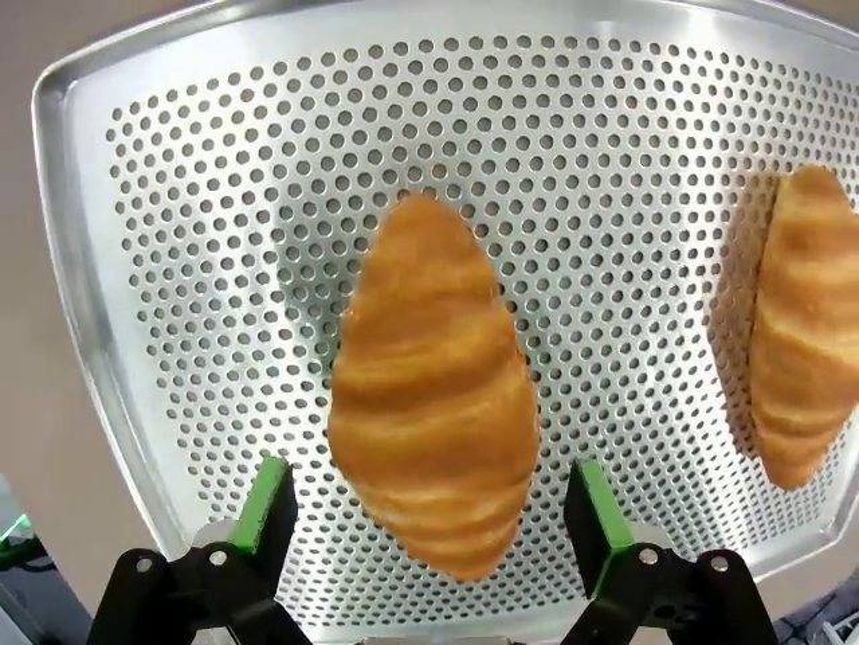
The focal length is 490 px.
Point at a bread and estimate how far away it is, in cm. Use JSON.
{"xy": [434, 436], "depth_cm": 13.4}
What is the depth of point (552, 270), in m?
0.167
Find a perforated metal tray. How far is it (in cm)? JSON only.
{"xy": [228, 148], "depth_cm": 14.6}
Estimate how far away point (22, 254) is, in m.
0.153
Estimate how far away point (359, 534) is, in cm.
20.0
